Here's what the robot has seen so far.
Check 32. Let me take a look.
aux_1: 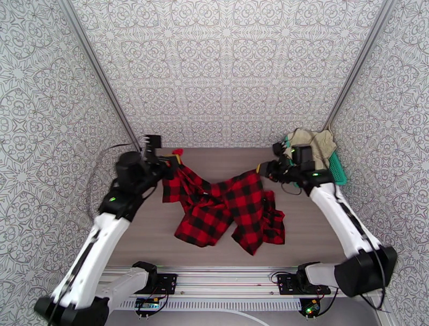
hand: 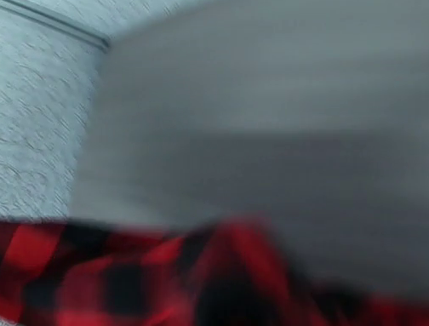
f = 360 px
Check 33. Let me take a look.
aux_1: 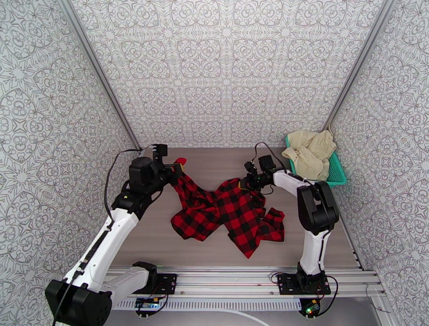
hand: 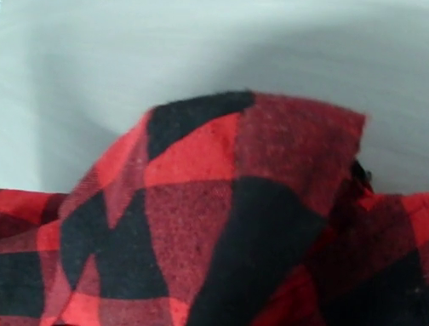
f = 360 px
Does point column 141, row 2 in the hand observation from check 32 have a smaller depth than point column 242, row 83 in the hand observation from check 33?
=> No.
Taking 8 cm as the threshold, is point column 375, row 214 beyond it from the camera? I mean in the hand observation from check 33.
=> Yes.
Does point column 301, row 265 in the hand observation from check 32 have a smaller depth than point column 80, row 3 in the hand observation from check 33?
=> No.
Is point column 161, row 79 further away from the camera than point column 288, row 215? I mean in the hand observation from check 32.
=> Yes.
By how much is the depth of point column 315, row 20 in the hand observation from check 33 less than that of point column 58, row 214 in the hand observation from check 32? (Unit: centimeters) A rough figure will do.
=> 66 cm.
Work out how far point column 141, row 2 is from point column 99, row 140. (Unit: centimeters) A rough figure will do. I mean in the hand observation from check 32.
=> 29 cm.
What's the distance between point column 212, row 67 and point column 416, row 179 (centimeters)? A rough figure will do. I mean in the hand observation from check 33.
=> 11 cm.
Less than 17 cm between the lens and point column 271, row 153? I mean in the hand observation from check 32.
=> No.
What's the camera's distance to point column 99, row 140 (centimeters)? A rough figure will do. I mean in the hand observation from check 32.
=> 69 cm.
